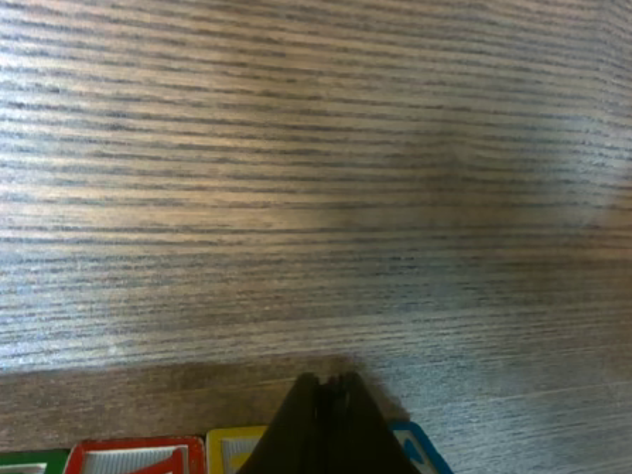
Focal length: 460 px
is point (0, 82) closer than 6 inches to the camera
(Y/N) Y
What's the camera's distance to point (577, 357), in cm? roughly 14.4 centimeters
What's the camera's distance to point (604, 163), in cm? roughly 12.5 centimeters
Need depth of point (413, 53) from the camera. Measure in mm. roughly 103 millimeters
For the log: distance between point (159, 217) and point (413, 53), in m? roughly 0.067 meters
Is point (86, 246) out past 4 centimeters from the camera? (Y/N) Y
